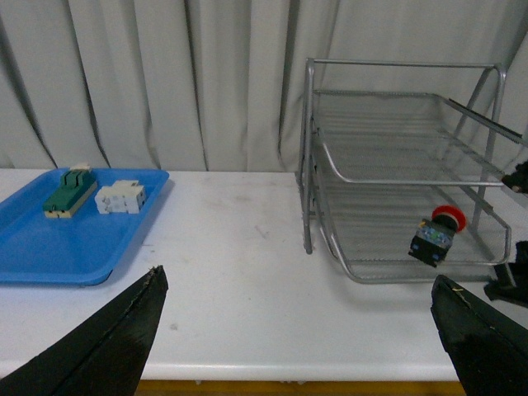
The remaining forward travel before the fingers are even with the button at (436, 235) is 199 millimetres.
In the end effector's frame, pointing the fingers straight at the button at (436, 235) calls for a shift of 171 millimetres to the right and 129 millimetres down.
